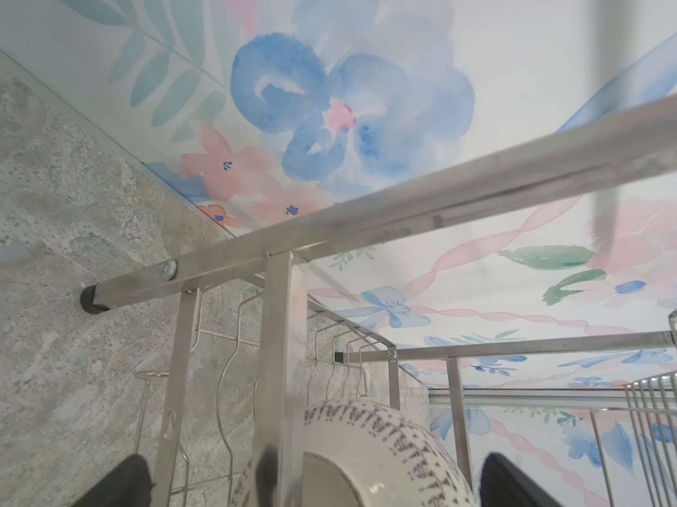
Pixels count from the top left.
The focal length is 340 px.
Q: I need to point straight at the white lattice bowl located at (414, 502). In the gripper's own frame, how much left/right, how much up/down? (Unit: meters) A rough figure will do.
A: right 0.04 meters; down 0.03 meters
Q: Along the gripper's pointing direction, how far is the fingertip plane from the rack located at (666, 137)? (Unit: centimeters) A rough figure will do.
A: 2 centimeters
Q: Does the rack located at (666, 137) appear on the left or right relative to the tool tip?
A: right
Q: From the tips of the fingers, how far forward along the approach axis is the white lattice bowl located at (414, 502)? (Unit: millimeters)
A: 13 millimeters
